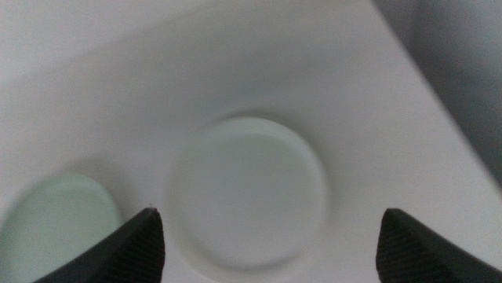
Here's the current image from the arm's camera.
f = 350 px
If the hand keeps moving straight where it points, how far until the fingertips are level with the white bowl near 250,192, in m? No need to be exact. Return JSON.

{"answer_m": 0.26}

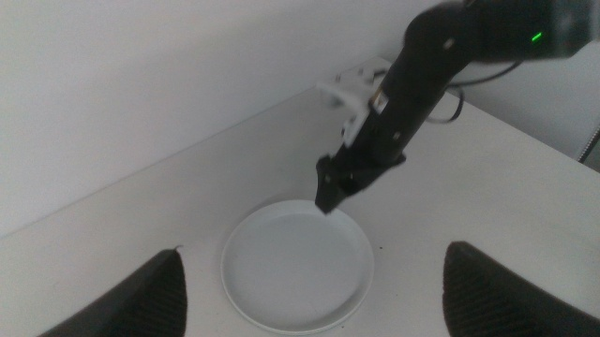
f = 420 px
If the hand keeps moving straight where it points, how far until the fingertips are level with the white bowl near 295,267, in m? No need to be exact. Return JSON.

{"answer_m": 0.36}

